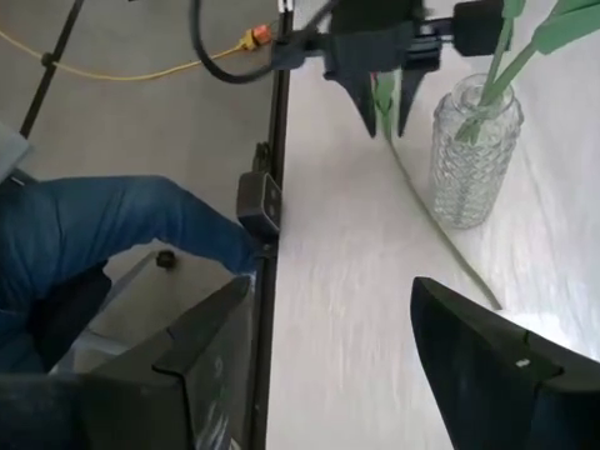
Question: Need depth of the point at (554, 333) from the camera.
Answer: 0.296 metres

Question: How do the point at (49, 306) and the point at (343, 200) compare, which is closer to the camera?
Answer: the point at (343, 200)

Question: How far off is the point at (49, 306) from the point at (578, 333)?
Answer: 0.876 metres

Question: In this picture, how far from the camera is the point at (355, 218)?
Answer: 0.377 metres

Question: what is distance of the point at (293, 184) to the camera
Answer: 0.410 metres

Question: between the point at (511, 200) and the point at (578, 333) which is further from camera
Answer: the point at (511, 200)

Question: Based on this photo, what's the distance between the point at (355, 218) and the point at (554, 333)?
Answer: 0.180 metres

